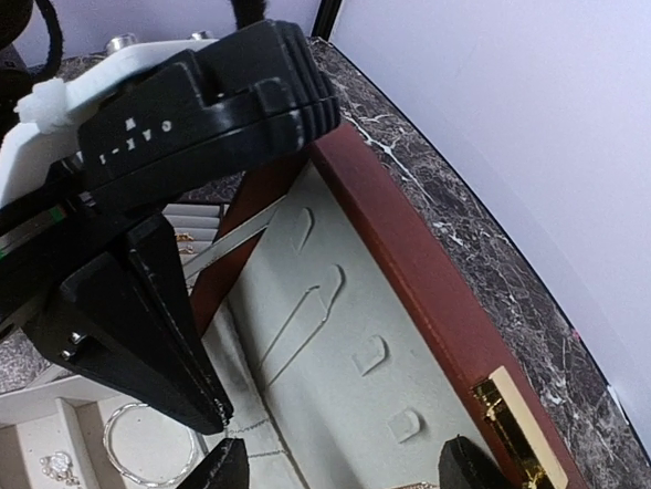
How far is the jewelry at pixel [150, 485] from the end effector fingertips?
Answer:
197 millimeters
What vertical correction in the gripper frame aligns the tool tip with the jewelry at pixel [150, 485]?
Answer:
down: 135 millimeters
